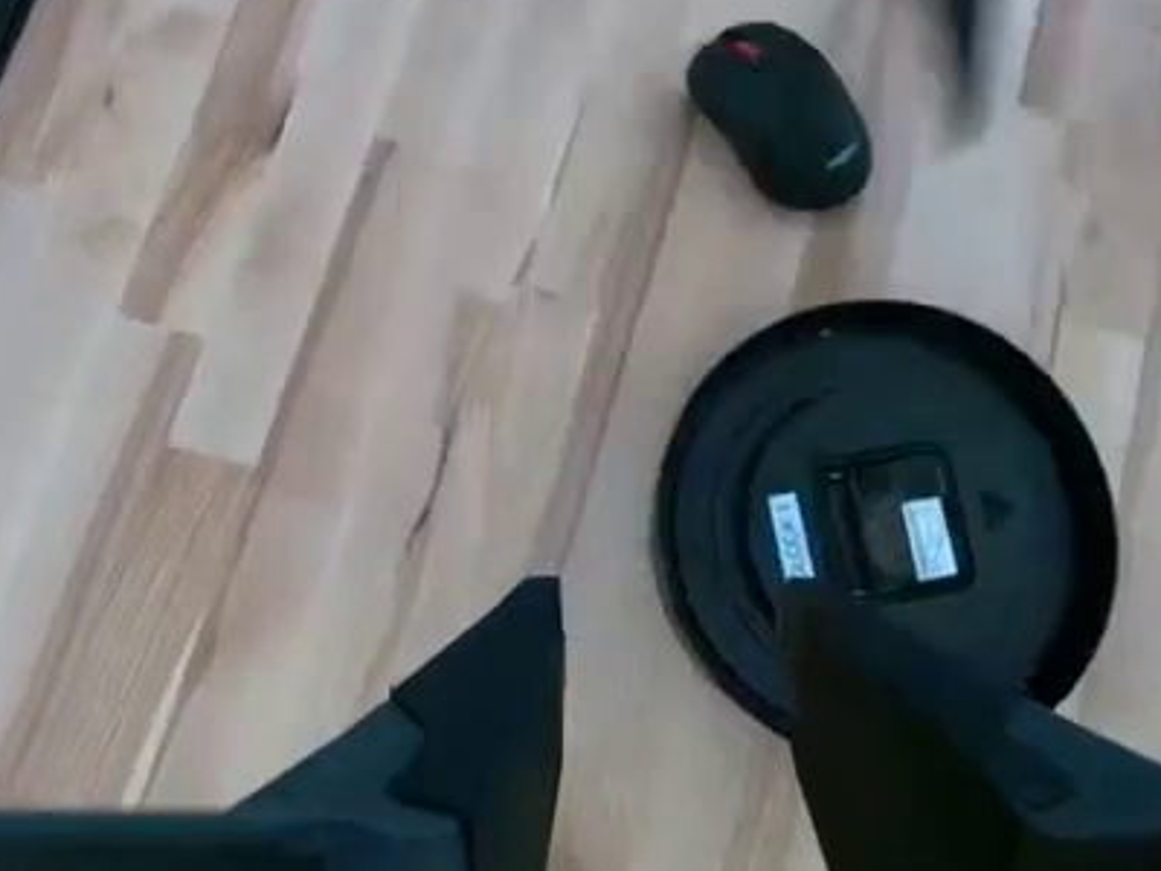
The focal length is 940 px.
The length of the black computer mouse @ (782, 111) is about 10 cm.
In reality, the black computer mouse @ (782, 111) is 6 cm wide.
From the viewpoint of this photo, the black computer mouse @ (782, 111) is 45 cm away.
